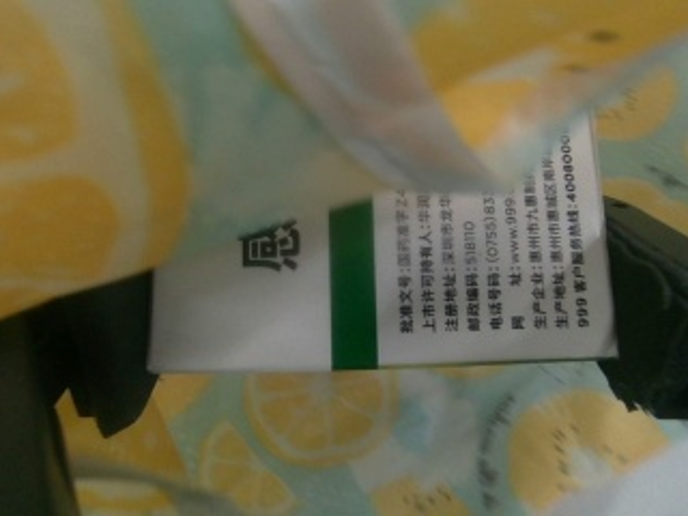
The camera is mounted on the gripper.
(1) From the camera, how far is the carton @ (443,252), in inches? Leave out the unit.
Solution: 3.1
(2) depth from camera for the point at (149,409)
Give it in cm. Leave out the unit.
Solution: 14.3
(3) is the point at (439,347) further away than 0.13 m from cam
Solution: No.
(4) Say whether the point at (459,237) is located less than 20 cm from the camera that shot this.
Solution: Yes.
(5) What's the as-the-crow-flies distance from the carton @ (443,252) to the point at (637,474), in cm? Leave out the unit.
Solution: 13.3
